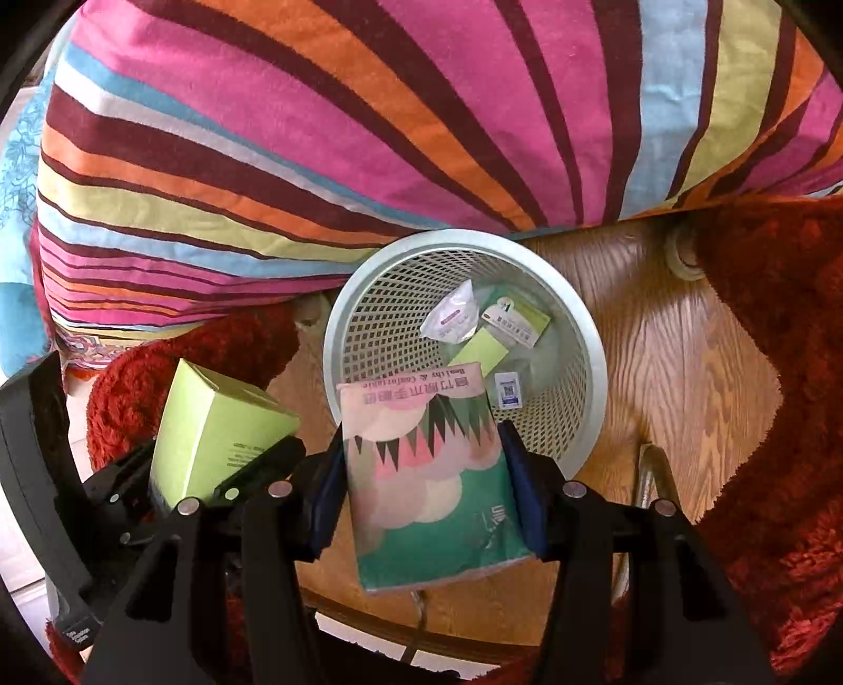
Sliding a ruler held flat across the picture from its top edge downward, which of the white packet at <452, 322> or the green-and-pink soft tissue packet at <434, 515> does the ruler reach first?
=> The white packet.
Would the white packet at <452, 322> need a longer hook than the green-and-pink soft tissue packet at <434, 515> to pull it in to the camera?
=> Yes.
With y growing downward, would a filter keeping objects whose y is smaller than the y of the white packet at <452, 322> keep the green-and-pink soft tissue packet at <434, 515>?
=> No.
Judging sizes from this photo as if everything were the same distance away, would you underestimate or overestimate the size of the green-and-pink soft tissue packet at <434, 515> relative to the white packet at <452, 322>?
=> Overestimate.
